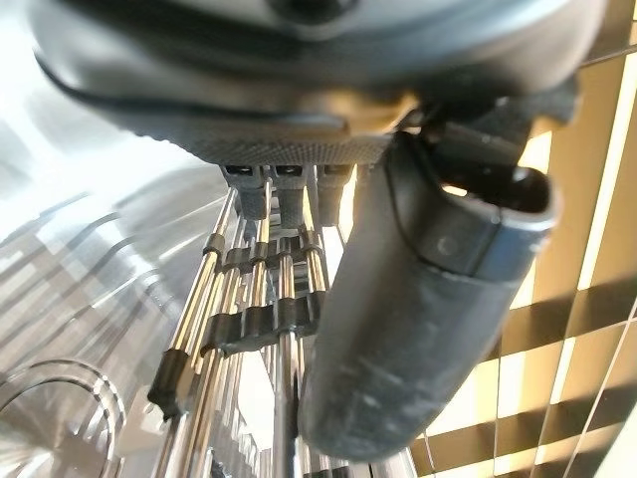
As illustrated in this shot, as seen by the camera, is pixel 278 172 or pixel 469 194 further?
pixel 278 172

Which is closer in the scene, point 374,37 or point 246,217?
point 374,37

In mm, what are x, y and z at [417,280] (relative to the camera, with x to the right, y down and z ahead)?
(14, 5, 48)

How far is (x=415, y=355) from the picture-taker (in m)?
0.055

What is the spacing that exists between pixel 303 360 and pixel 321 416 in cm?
1.7

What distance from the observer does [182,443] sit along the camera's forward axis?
75 mm

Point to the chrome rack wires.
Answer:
[249, 328]

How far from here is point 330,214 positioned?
0.436ft

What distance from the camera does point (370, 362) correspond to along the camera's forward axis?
0.059 m

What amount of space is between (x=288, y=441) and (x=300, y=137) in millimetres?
69

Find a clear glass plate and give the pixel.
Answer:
(60, 417)

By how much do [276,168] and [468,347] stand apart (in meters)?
0.096

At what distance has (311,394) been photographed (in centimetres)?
6.9

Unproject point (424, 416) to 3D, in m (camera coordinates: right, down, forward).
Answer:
(0.020, 0.035, 0.064)

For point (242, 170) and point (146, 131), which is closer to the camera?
point (146, 131)

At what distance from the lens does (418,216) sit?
4.7 cm

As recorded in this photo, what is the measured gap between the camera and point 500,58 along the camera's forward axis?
0.046 metres

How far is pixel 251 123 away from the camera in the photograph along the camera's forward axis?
61mm
